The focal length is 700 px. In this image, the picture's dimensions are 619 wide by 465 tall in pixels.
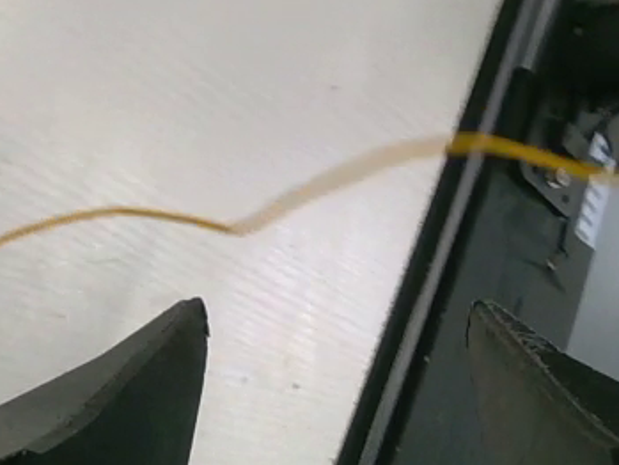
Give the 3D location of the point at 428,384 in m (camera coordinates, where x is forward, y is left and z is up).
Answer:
(0.372, -0.064, -0.081)

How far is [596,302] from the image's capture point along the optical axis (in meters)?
0.482

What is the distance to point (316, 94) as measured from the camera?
30.9cm

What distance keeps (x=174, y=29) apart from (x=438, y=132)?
6.20 inches

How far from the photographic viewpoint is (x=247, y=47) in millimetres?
284

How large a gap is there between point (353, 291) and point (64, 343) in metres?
0.139

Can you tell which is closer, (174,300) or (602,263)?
(174,300)

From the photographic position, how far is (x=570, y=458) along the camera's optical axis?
0.265 feet

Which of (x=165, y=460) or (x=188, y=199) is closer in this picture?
(x=165, y=460)

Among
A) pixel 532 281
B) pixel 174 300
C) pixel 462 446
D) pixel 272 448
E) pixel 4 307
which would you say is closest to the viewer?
pixel 4 307

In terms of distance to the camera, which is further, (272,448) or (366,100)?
(366,100)

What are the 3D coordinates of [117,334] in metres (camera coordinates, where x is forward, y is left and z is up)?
(0.258, 0.070, -0.037)

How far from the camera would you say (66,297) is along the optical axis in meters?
0.245

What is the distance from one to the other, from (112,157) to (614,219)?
376mm

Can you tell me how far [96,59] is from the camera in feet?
0.803

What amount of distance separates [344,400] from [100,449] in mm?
260

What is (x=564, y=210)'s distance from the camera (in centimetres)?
43.5

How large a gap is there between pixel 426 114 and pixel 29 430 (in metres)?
0.303

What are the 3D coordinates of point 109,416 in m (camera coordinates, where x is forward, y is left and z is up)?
(0.089, 0.025, -0.023)

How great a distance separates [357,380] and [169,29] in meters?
0.184

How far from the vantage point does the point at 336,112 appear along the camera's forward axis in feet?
1.041

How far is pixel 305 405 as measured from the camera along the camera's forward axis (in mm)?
320

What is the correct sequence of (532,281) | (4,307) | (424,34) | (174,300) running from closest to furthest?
(4,307) → (174,300) → (424,34) → (532,281)
